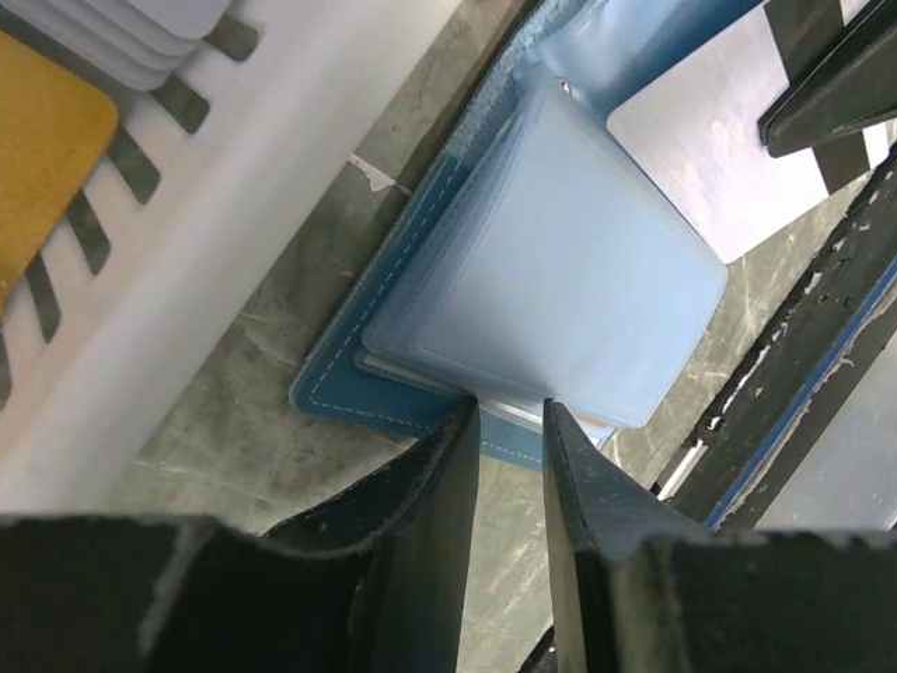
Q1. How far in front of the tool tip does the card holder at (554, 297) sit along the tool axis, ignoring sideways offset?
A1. The card holder at (554, 297) is 1.1 cm ahead.

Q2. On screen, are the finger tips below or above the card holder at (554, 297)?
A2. In the frame, the finger tips are below the card holder at (554, 297).

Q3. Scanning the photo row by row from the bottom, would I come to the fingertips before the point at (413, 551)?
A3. No.

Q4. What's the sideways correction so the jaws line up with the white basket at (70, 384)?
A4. From here, 3.9 cm left.

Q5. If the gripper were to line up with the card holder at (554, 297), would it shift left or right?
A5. I'm going with right.

